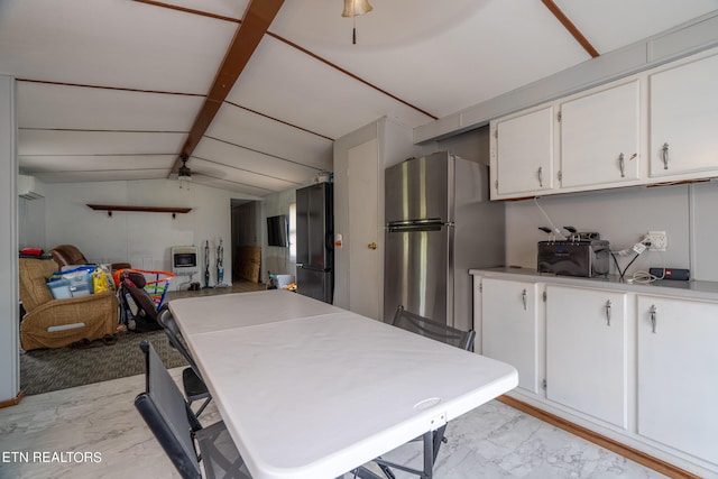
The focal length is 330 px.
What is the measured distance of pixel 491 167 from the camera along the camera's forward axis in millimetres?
2885

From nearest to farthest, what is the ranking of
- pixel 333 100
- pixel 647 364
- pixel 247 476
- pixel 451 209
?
pixel 247 476 < pixel 647 364 < pixel 451 209 < pixel 333 100

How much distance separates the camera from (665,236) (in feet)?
7.28

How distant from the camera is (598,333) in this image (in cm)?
210

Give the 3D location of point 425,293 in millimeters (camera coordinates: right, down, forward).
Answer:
(587, 473, 2887)

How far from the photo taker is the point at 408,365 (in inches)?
47.1

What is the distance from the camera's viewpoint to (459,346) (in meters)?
1.48

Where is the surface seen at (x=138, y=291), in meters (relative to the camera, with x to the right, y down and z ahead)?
(-2.97, 0.69, 4.42)

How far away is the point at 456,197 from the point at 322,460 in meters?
2.37

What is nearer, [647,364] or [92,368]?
[647,364]

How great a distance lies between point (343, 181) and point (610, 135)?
2.64m

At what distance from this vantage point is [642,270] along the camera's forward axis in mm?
2305

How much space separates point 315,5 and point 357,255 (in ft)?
7.99

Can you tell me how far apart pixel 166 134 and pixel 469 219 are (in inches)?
170

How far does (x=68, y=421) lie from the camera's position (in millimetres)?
2383

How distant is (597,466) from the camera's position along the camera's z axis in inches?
74.5

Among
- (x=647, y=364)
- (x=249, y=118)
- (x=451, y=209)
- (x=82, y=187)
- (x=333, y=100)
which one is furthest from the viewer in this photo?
(x=82, y=187)

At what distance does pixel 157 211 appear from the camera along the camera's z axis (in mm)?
7992

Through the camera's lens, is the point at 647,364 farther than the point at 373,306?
No

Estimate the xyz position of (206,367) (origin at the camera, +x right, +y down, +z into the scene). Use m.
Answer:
(-0.55, 0.46, 1.18)

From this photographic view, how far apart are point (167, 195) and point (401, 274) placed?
292 inches

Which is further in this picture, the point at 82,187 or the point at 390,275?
the point at 82,187

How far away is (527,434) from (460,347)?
4.25 feet
